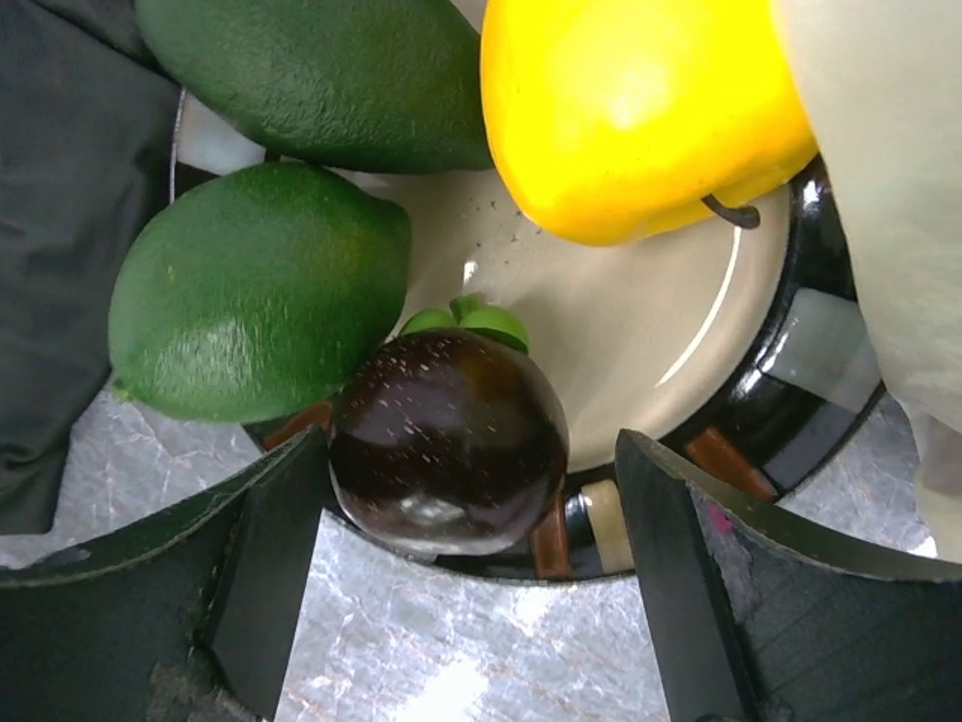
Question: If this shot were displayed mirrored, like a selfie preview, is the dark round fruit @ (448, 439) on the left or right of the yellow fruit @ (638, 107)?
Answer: right

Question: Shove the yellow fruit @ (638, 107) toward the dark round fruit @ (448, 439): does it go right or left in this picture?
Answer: left

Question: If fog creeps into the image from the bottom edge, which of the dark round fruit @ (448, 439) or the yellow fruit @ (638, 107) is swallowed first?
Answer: the dark round fruit

